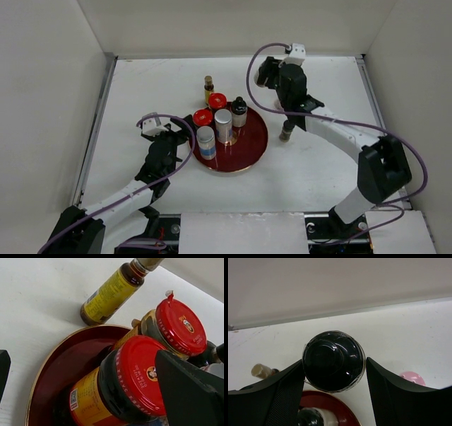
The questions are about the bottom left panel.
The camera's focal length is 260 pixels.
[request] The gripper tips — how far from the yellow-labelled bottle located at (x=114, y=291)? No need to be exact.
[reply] 0.20m
